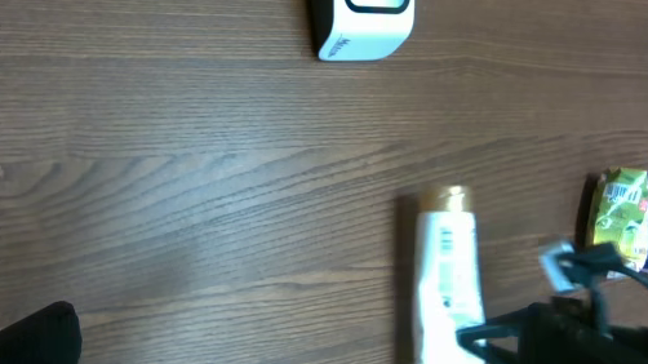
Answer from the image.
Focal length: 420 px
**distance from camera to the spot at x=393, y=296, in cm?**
43.9

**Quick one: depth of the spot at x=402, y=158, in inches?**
18.2

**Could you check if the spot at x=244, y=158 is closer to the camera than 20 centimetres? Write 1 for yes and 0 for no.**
0

